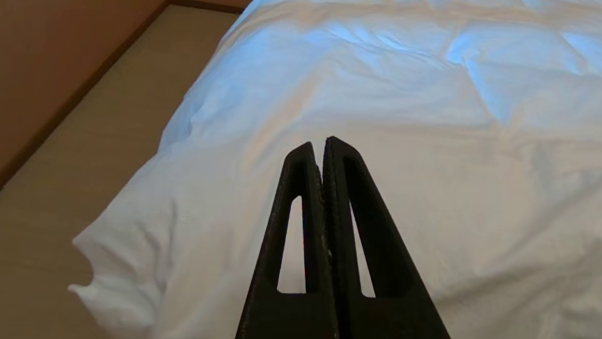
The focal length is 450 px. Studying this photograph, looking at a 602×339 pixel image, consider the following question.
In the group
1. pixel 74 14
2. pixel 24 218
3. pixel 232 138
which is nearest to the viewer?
pixel 232 138

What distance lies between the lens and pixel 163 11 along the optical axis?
7.849 feet

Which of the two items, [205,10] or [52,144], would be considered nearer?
[52,144]

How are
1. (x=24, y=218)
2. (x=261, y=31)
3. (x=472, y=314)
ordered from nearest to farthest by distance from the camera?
(x=472, y=314) < (x=261, y=31) < (x=24, y=218)

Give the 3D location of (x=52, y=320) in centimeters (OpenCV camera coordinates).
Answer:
(-56.0, 34.0, 98.9)

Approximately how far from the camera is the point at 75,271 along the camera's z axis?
109.6cm

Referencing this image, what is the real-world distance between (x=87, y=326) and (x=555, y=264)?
0.936 m

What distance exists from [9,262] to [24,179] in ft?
1.042

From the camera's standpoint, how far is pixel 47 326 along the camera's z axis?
3.211 ft

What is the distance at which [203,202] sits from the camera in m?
0.502

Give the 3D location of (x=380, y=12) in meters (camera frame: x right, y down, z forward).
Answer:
(0.171, -0.342, 1.001)

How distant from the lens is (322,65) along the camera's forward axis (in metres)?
0.757

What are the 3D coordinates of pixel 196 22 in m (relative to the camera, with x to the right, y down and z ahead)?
(-0.536, -0.751, 2.311)

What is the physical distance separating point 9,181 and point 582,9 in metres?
1.629

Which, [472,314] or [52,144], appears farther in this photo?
[52,144]

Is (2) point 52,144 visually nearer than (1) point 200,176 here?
No

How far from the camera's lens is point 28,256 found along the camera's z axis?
1.111m

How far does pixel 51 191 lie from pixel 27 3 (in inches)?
22.25

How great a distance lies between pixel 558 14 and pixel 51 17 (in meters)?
1.464

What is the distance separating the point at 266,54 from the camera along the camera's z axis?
782 millimetres

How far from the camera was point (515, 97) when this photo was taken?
73.4 centimetres

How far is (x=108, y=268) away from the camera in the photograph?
1.798ft

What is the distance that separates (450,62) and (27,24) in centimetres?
122.2
